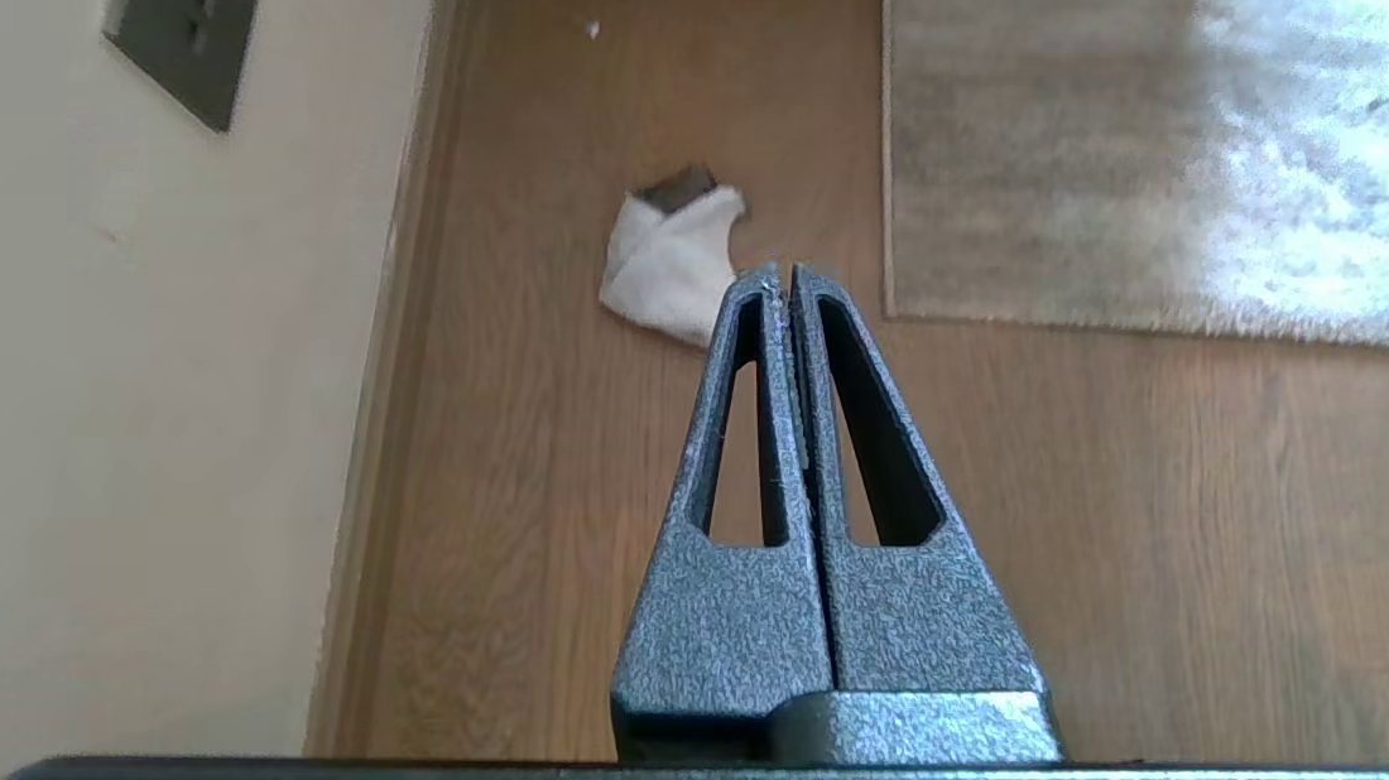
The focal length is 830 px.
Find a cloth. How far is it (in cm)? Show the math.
Position in the image: (669, 263)
Edges: (647, 328), (703, 166)
Size in the image = √((703 - 647)² + (328 - 166)²) = 171 px
Real size ≈ 14.7 cm
Depth = focal length × real size / size in the image = 830 × 14.7 / 171 = 71.4 cm
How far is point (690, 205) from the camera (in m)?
0.70
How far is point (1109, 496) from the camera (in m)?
0.69
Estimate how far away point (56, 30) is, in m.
0.31
